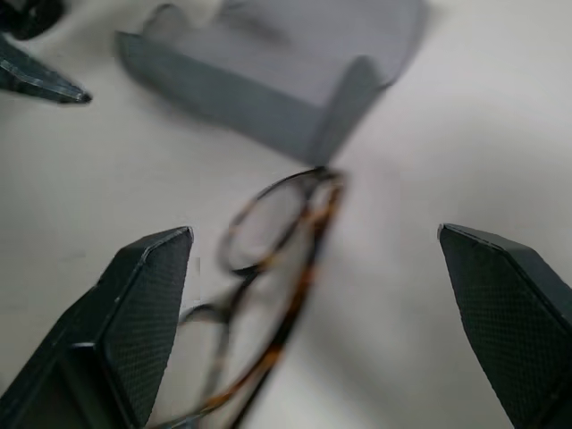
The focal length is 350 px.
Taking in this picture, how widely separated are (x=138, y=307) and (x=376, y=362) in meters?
0.090

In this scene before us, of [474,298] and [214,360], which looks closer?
[474,298]

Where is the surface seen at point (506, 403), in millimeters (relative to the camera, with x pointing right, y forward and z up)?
(46, 71, -39)

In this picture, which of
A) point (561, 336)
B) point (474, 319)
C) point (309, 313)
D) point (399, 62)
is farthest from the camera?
point (399, 62)

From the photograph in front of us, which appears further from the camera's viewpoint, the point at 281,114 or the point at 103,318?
the point at 281,114

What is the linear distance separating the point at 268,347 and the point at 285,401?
2.1 cm

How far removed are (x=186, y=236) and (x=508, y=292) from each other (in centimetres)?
7.9

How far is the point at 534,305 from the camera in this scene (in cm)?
6.3

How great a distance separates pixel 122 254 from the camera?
0.074 m

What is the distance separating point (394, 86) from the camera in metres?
0.185

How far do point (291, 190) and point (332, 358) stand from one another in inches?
3.10

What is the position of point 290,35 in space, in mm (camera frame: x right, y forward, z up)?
(6, 224, 115)

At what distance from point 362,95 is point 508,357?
0.452 feet

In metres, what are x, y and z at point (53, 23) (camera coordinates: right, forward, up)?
(-0.207, 0.314, 0.172)

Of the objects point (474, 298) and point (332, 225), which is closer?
point (474, 298)

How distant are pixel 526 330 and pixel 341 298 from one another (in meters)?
0.077

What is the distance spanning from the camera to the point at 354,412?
0.390 ft

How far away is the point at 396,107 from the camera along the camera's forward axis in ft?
0.585

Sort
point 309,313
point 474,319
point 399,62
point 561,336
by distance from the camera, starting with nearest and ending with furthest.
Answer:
point 561,336, point 474,319, point 309,313, point 399,62

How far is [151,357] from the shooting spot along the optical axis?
70 millimetres

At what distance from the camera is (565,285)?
64 mm

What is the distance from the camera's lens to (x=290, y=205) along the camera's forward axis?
168 mm

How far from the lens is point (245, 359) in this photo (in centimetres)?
14.0
